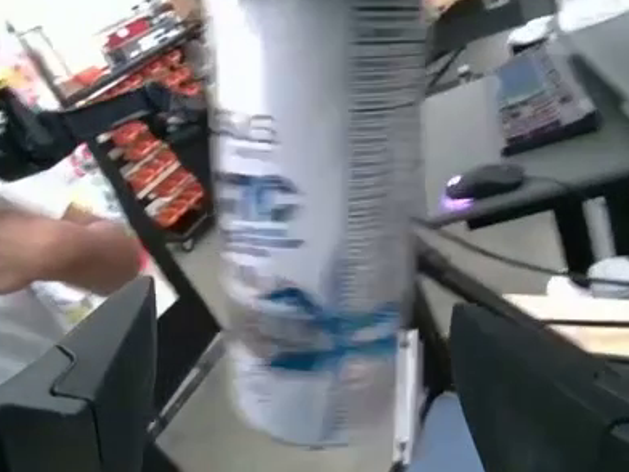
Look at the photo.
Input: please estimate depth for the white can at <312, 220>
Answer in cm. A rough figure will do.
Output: approx. 15 centimeters
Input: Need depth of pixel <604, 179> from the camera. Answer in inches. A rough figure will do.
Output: approx. 31 inches
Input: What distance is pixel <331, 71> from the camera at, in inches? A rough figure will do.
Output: approx. 5 inches
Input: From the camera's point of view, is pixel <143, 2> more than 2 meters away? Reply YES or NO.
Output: YES
